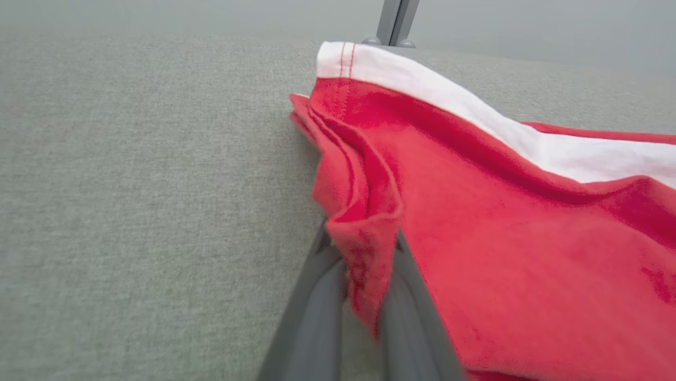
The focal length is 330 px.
Input: depth from camera for the point at (587, 241)
Report lengths in metres. Leave out the unit.
Output: 0.150
Input: I'm trying to figure out if the point at (214, 51) or the point at (372, 109) is closer to the camera. Which?
Output: point at (372, 109)
Input: Distance of the point at (229, 236) from the lens in metres? Leave out the unit.
Output: 0.144
Input: which of the point at (244, 16) and the point at (256, 321) does the camera see from farther away
Output: point at (244, 16)
